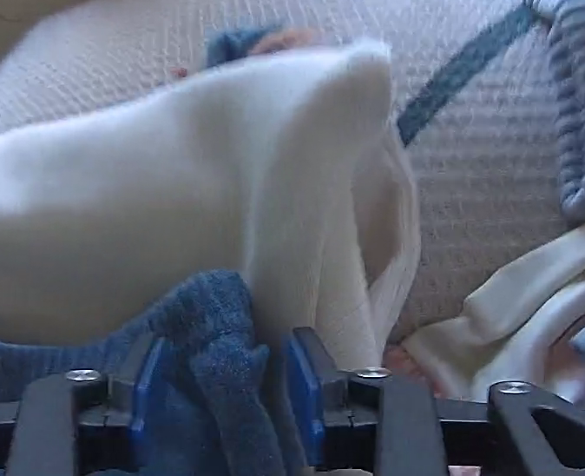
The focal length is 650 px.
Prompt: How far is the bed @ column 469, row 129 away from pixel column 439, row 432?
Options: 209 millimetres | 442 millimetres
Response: 209 millimetres

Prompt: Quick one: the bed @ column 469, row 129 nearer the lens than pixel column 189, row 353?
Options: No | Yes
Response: No

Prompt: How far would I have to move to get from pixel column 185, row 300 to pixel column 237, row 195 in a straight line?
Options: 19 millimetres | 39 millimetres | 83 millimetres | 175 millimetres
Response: 39 millimetres

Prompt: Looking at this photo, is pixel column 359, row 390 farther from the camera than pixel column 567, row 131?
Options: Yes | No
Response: No

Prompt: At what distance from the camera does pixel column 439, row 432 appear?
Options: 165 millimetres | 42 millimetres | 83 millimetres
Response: 83 millimetres

